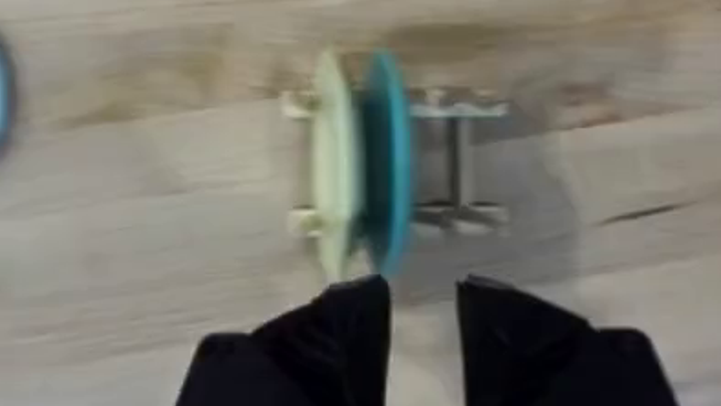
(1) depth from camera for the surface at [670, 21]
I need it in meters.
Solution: 0.392
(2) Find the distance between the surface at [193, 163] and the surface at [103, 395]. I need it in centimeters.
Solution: 15.3
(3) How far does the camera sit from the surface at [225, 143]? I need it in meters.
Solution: 0.401
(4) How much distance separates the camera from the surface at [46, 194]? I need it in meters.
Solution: 0.406
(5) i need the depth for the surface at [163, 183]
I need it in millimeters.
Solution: 404
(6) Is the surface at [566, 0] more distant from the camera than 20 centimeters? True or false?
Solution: true
